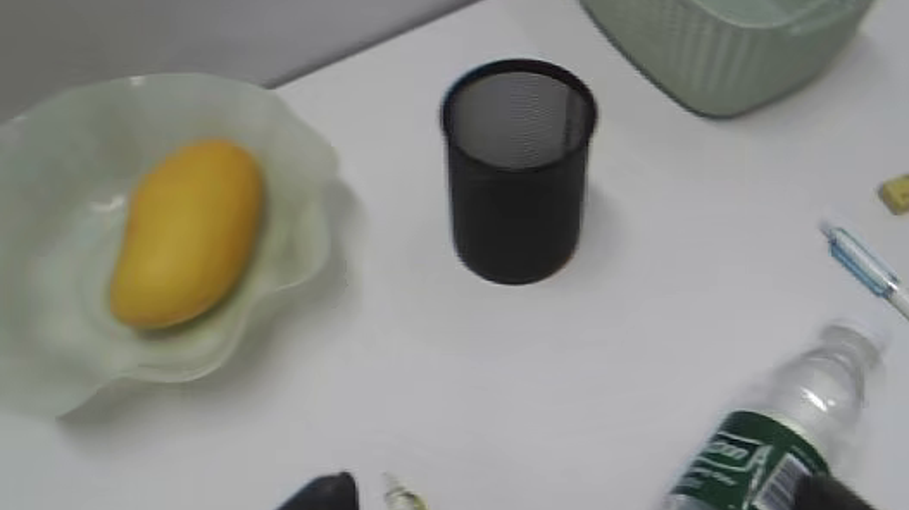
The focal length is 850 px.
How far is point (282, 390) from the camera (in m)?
0.451
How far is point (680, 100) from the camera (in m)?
0.579
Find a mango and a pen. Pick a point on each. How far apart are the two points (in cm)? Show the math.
Mango: at (194, 219), depth ≈ 44.4 cm
Pen: at (871, 271), depth ≈ 49.6 cm
Gap in the image plane ≈ 37.3 cm
Depth gap = 49.6 - 44.4 = 5.2 cm
Total distance = √(gap in the image plane² + depth gap²) = √(37.3² + 5.2²) = 37.7 cm
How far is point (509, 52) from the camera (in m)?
0.601
